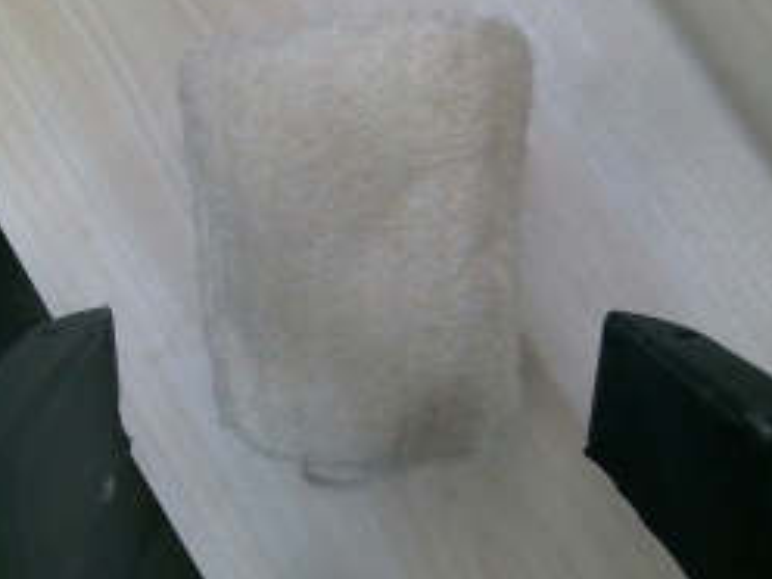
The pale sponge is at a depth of 11.1 centimeters.
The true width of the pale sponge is 5.7 centimeters.
